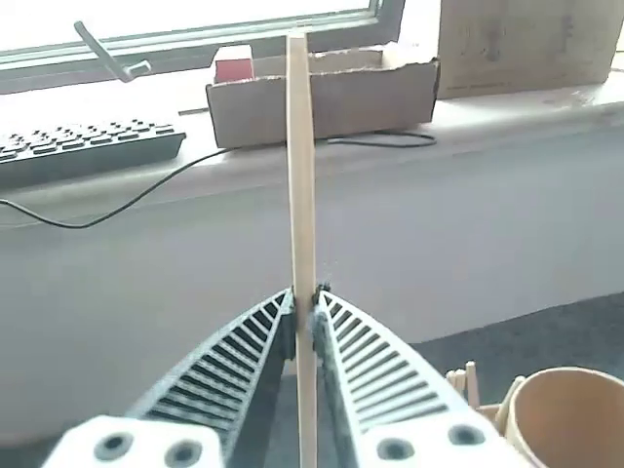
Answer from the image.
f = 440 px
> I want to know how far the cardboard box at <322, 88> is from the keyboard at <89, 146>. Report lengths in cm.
Looks like 17.5 centimetres.
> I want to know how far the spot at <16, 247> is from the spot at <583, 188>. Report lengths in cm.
Looks like 56.5 centimetres.
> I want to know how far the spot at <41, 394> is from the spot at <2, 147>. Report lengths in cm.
Looks like 25.9 centimetres.
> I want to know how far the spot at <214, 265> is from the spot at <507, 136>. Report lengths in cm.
Looks like 29.5 centimetres.
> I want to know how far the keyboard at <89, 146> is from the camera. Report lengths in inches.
Estimated at 12.5 inches.
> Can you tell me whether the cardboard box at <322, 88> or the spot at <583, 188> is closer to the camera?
That would be the cardboard box at <322, 88>.
